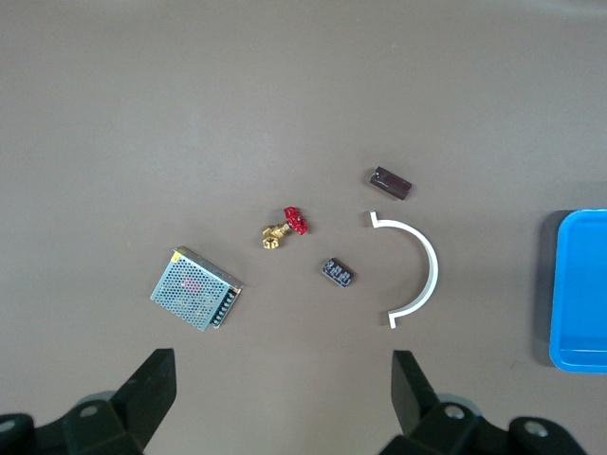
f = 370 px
Operator: How far forward of the tool tip is the red-handled brass valve, along the tool axis?
Robot: Approx. 44.2 centimeters.
Operator: Move the jaws to point at the red-handled brass valve: how far each way?
Robot: Slide 4.1 centimeters left and 2.2 centimeters up.
